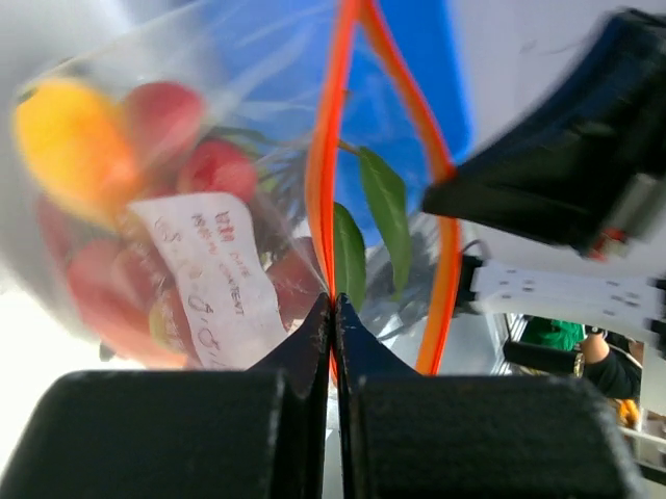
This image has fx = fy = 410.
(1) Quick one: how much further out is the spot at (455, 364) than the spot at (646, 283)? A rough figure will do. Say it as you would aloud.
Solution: sixteen inches
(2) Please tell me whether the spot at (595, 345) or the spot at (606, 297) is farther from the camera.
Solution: the spot at (595, 345)
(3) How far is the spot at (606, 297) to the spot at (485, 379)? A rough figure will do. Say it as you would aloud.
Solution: twenty inches
